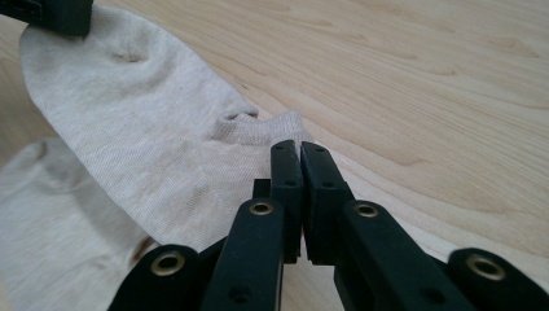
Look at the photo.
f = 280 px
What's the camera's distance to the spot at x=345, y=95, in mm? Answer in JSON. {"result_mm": 211}
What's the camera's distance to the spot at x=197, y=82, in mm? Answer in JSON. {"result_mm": 170}
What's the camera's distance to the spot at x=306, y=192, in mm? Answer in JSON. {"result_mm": 86}
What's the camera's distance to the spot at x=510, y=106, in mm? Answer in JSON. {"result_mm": 199}
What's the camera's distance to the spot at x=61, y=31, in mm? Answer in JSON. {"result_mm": 137}
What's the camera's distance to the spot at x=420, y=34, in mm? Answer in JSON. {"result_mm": 253}
